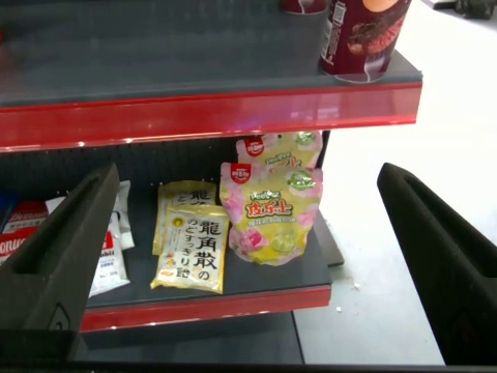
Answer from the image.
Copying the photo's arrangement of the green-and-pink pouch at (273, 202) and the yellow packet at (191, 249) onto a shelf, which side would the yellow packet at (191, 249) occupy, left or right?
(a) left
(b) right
a
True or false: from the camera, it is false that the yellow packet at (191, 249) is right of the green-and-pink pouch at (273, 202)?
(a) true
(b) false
a
